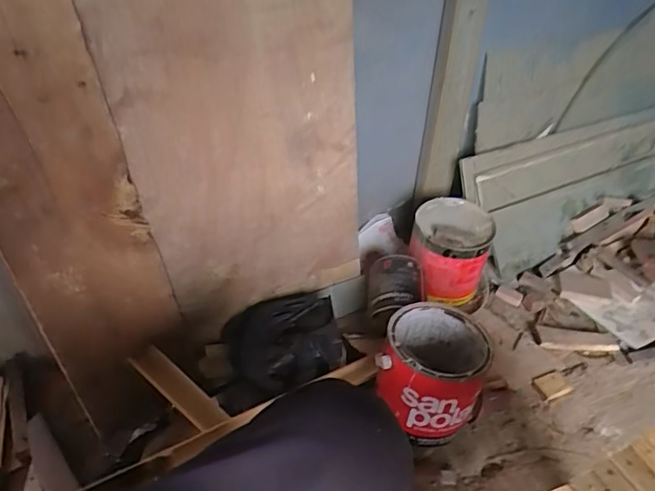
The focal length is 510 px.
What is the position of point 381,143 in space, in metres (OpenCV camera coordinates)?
(0.105, -0.202, 1.012)

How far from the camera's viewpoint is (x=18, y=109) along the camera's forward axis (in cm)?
56.8

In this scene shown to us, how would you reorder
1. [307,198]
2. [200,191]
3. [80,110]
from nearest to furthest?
[80,110]
[200,191]
[307,198]

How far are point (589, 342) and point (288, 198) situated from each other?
617mm

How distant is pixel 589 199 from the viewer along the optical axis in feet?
3.878

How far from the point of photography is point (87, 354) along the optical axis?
76.3 centimetres

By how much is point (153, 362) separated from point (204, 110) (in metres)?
0.385

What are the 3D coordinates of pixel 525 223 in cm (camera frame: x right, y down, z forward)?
(42.6, -4.8, 110.7)

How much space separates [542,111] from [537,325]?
492 mm

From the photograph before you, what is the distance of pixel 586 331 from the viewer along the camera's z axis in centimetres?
98.4

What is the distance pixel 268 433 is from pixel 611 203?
44.43 inches

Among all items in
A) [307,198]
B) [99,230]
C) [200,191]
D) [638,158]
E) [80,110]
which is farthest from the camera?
[638,158]

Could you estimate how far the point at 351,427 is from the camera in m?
0.340

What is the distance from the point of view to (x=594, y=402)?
87.1cm

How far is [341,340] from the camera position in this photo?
86.7 cm

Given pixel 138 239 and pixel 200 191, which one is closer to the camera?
pixel 138 239

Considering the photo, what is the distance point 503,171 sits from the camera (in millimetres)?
1101

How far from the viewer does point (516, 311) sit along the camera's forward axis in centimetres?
102.1

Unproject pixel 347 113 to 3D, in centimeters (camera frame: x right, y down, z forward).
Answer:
(3.4, -22.6, 88.3)

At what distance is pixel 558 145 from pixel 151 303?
93.5cm

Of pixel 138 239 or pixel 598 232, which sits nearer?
pixel 138 239

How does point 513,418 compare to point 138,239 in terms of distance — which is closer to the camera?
point 138,239

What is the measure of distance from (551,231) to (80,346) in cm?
94.9
